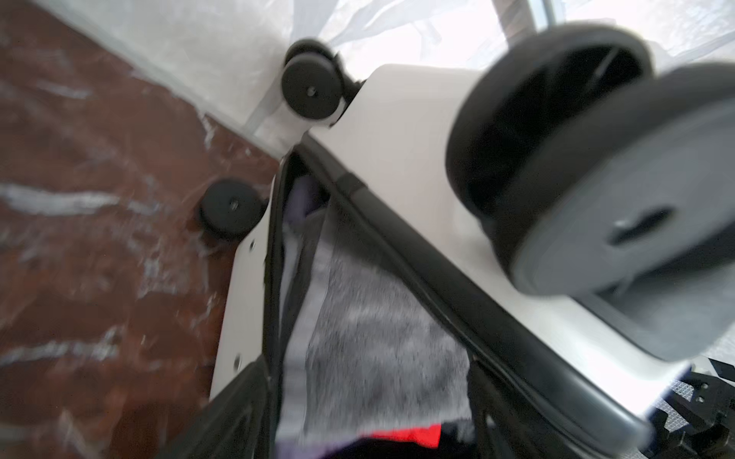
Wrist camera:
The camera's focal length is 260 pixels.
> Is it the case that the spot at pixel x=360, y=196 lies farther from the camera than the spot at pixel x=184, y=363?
Nope
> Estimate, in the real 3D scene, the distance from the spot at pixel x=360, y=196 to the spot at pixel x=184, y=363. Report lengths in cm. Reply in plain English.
Roughly 21.0cm in a straight line.
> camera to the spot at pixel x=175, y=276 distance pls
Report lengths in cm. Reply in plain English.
Estimated at 24.9cm.
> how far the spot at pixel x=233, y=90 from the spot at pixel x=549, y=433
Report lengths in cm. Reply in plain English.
Just about 46.1cm.
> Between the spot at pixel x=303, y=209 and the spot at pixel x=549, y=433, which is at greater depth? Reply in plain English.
The farther one is the spot at pixel x=303, y=209.
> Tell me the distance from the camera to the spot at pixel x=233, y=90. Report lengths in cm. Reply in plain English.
Maybe 37.8cm.
